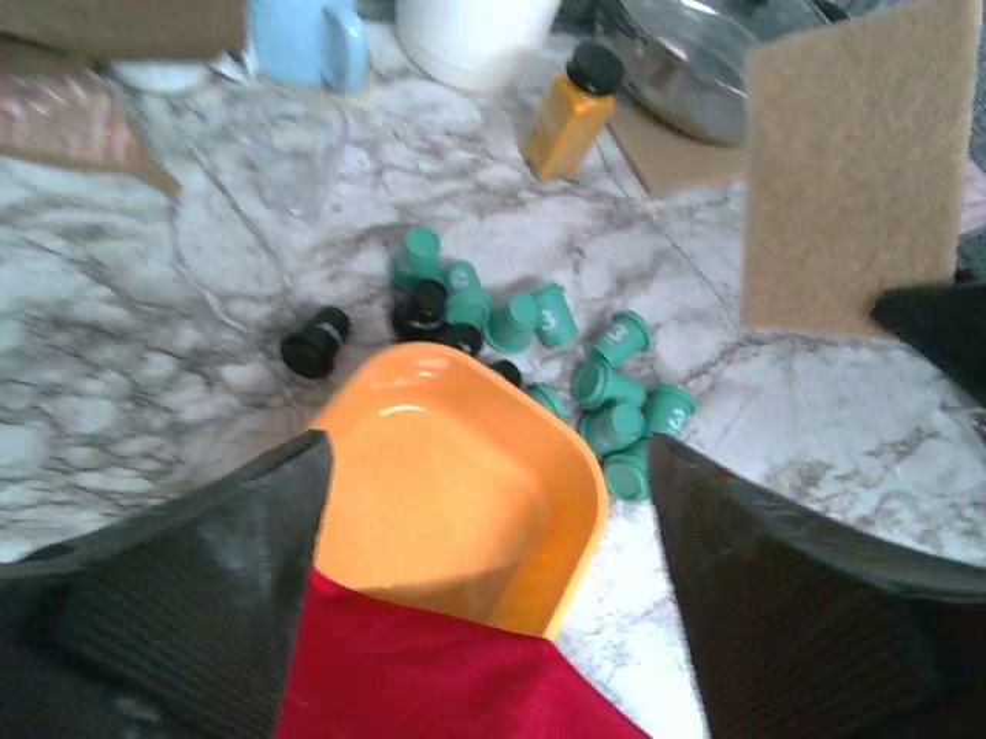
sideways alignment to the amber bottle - 7.0 centimeters to the right
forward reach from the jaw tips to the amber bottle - 36.2 centimeters
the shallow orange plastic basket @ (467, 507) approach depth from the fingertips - 9.8 centimeters
